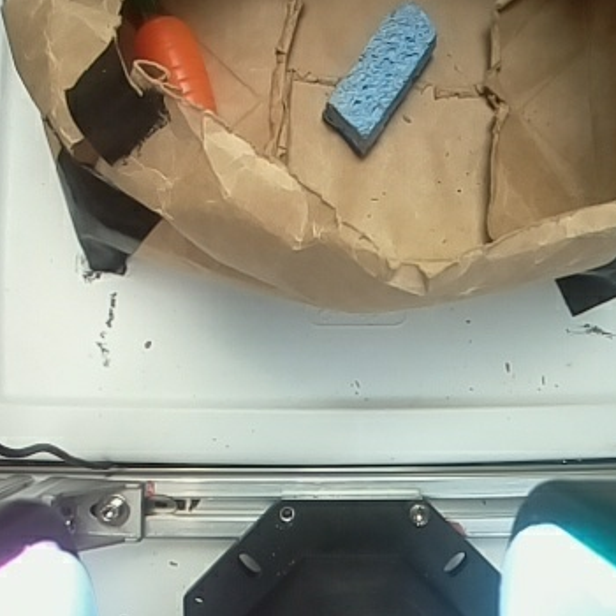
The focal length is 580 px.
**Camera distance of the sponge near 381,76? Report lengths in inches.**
10.5 inches

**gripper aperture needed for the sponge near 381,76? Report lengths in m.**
0.027 metres

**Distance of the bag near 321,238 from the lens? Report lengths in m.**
0.154 metres

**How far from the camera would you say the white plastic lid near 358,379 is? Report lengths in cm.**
27.5 centimetres

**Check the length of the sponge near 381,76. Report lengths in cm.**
6.9 centimetres

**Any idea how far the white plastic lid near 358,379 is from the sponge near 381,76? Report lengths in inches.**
5.6 inches

